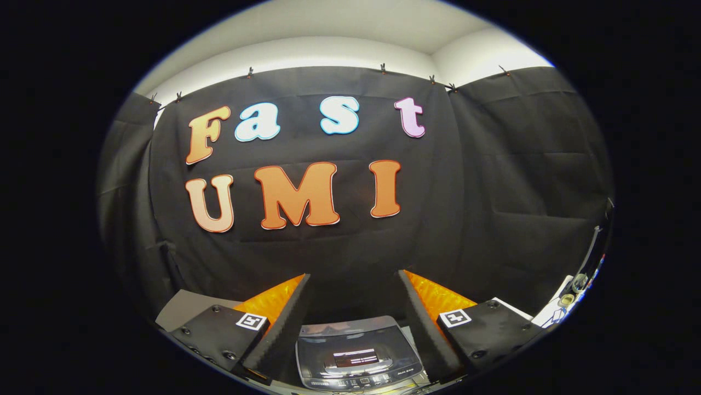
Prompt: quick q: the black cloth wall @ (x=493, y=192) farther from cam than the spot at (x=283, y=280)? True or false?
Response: True.

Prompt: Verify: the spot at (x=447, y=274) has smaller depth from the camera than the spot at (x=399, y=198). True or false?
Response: False.

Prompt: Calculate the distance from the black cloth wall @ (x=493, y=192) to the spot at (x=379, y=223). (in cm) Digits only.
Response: 84.6

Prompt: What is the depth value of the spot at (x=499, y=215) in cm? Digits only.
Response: 88.1

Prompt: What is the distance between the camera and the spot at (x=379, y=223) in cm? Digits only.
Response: 89.3

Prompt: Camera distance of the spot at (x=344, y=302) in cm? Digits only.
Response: 86.9

